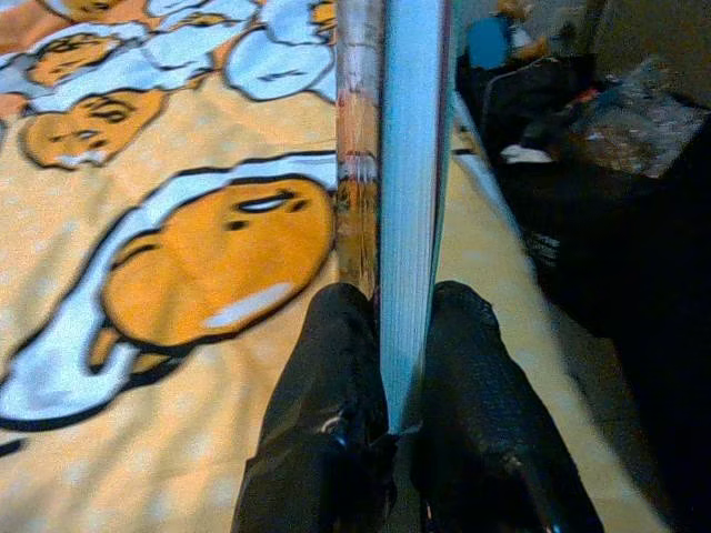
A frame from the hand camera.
shallower of the spot at [182, 312] and the spot at [26, 223]: spot at [182, 312]
the spot at [36, 56] ↔ the spot at [498, 401] distance (centimeters): 69.2
measured depth of the spot at [290, 205] (centimeters): 28.8
further back: the spot at [620, 468] or the spot at [36, 56]: spot at [36, 56]
distance camera to the spot at [498, 401] (centimeters): 6.1
measured depth of the spot at [440, 29] (centimeters): 6.7
